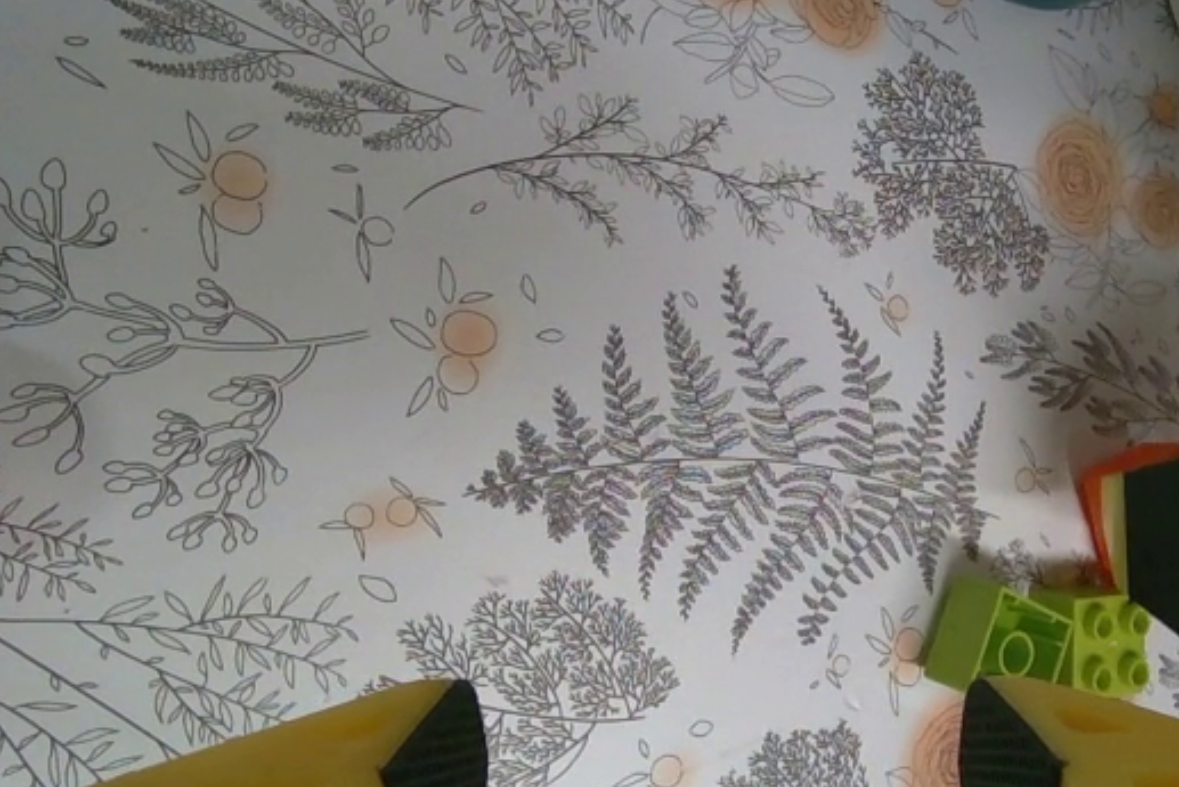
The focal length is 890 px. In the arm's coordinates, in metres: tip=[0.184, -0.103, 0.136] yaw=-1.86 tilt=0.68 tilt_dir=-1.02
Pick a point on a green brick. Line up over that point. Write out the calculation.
Green brick: at (995, 633)
Going straight down, the gripper lands at: (462, 564)
Gap right in the image: about 0.146 m
Gap up in the image: about -0.030 m
Image right, in the arm's axes = (cos(yaw), sin(yaw)) = (cos(-1.86), sin(-1.86)) = (-0.285, -0.958)
Image up, in the arm's axes = (-sin(yaw), cos(yaw)) = (0.958, -0.285)
Move = gap right * image right + gap up * image up = 0.146 * (-0.285, -0.958) + (-0.030) * (0.958, -0.285) = (-0.070, -0.131) m
New position = tip + move = (0.184, -0.103) + (-0.070, -0.131) = (0.114, -0.234) m
Distance to move = sqrt((-0.070)^2 + (-0.131)^2) = 0.149 m
Lined up before the move (within 0.02 m)? 0.149 >= 0.02, so no
